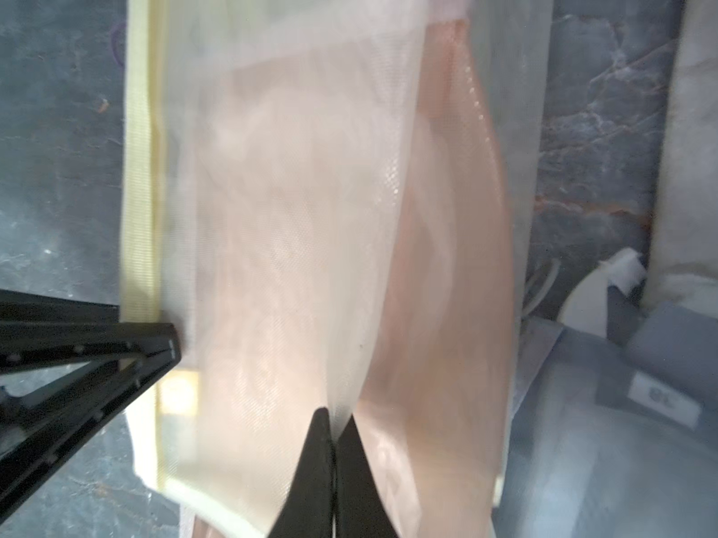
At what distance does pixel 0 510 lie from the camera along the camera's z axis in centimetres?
8.9

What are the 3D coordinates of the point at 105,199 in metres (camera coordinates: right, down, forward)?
(-0.144, -0.037, 0.159)

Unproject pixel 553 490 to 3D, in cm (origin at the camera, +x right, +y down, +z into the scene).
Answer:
(6.8, 7.3, 11.4)

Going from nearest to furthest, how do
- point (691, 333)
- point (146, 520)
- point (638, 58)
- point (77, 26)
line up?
point (691, 333), point (638, 58), point (77, 26), point (146, 520)

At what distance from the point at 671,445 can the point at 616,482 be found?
0.063 ft

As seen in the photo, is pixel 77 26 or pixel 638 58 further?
pixel 77 26

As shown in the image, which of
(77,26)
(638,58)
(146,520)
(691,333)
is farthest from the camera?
(146,520)

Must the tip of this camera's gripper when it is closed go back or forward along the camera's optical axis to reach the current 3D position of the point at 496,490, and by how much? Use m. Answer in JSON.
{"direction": "forward", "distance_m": 0.026}

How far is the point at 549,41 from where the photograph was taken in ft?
0.390

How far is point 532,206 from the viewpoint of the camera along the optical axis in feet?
0.409

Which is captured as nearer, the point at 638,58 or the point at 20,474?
the point at 20,474

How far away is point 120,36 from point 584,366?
0.252 metres

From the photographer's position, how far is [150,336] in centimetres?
11.6

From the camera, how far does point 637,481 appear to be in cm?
10.1

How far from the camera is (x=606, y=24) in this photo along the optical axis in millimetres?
116

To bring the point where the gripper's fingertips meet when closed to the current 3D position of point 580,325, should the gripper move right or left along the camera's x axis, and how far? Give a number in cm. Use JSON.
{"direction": "right", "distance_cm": 8.4}

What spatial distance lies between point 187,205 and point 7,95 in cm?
16.3

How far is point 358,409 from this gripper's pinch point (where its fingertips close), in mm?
26

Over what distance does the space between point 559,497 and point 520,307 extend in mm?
62

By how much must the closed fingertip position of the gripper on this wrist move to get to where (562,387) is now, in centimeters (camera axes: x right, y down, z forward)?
(7.7, -1.0, 1.5)

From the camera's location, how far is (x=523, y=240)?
12.6 centimetres

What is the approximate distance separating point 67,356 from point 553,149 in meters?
0.192

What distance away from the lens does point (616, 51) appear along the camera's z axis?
0.116 metres

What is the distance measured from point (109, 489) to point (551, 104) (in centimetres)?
30.1

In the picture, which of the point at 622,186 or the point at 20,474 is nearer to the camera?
the point at 20,474

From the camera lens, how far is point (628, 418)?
10.2 centimetres

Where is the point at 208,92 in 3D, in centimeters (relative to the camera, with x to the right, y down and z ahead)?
(-6.1, -6.6, 11.6)
